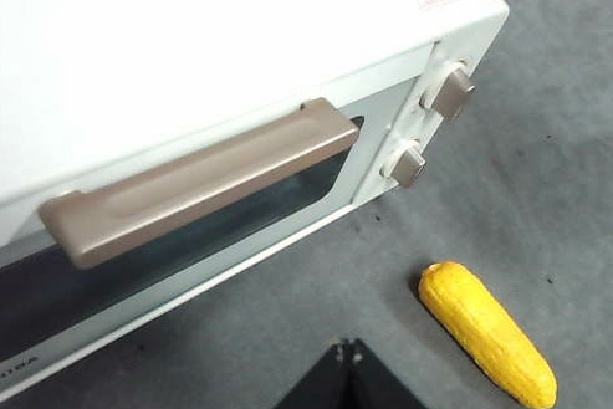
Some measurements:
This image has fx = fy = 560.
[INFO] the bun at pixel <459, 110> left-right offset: Not found
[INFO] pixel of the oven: <190, 46>
